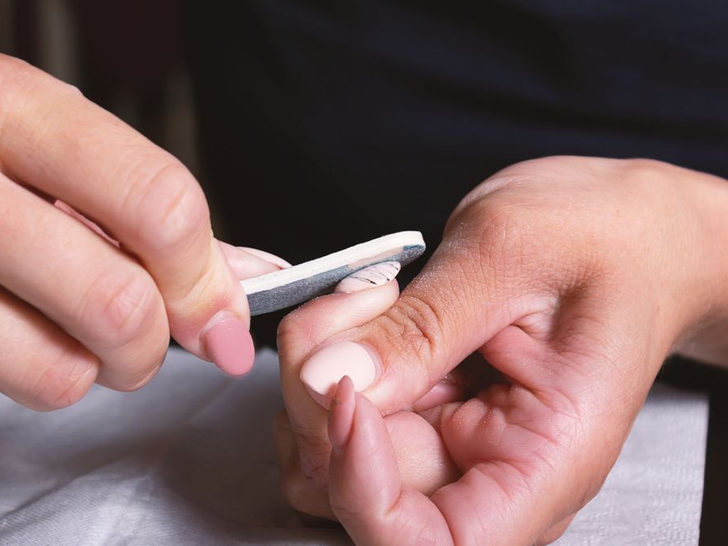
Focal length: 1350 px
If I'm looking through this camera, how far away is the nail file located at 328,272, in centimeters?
28.4 cm
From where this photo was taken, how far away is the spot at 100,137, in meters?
0.245 m
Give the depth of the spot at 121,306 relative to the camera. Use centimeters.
25.2 cm
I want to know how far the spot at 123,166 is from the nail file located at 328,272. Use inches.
2.2 in
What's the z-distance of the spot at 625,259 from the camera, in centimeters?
29.8 cm
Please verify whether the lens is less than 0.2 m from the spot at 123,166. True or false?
False
